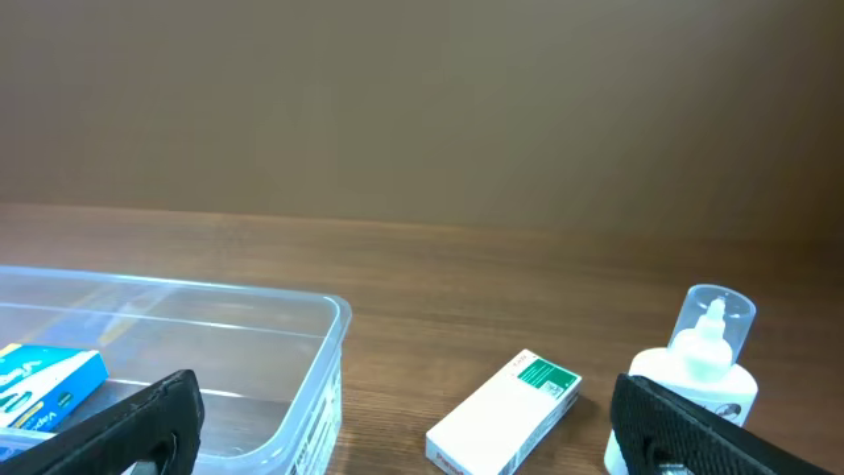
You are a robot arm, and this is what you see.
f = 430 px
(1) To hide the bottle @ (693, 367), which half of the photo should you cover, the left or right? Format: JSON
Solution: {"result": "right"}
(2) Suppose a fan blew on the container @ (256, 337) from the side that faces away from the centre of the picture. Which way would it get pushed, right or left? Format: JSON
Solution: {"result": "right"}
